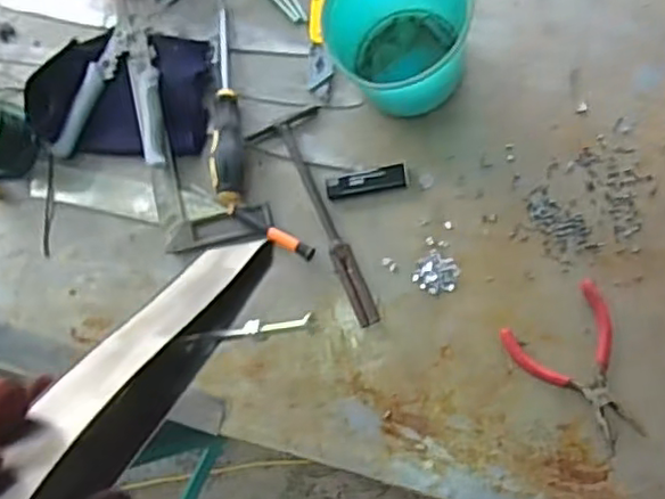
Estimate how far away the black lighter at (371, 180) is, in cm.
68.9
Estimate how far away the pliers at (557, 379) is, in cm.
65.3
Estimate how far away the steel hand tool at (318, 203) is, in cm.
69.3
